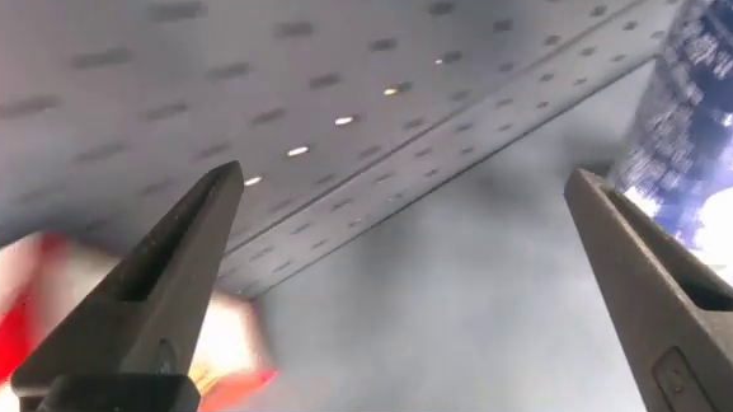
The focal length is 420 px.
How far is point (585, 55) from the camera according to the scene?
0.208 meters

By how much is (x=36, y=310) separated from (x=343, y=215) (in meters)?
0.138

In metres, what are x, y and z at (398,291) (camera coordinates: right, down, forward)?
(0.018, 0.048, 0.233)

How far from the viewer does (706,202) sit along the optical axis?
125mm

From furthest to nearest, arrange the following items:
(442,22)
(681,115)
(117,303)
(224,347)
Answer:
(224,347) > (442,22) > (681,115) > (117,303)

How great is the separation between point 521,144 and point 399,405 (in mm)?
161

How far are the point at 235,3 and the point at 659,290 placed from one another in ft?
0.417

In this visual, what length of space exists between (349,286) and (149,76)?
15.6 cm

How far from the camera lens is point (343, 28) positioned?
13.8 centimetres

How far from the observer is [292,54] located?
137 mm

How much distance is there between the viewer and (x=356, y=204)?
0.225 meters

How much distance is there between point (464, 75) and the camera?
0.597 feet

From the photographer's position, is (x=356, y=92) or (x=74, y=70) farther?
(x=356, y=92)

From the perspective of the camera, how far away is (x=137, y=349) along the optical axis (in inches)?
2.86

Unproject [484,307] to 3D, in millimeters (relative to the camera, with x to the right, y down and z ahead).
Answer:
(62, 53, 217)

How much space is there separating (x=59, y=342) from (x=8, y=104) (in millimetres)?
78

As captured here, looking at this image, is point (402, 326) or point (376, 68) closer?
point (376, 68)

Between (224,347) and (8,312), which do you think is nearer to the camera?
(8,312)

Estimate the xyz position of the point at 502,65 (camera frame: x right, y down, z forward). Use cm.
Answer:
(6.2, -6.4, 18.7)

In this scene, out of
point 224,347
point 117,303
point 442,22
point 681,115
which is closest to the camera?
point 117,303

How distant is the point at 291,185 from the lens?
0.190 m

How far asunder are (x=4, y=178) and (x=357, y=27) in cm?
12.1

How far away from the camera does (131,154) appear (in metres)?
0.140
